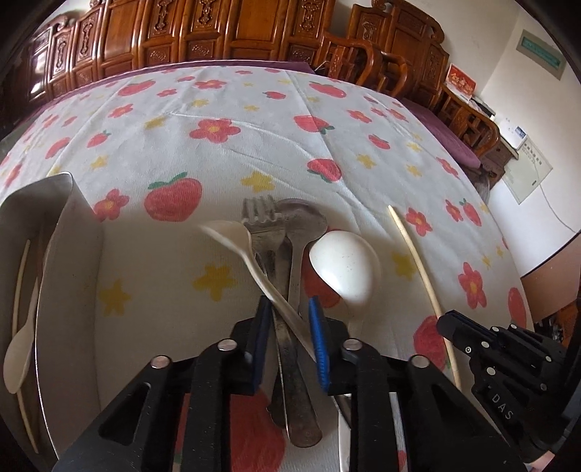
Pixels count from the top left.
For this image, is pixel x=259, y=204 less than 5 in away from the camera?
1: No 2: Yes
1
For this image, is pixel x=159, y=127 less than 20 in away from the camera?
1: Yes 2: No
1
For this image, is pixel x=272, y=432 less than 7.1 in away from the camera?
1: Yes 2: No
1
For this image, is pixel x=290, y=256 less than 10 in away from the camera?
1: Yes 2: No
1
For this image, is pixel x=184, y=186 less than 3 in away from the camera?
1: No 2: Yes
1
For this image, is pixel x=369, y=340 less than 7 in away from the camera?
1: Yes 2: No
1
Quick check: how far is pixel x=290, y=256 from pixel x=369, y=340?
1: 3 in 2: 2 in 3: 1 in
1
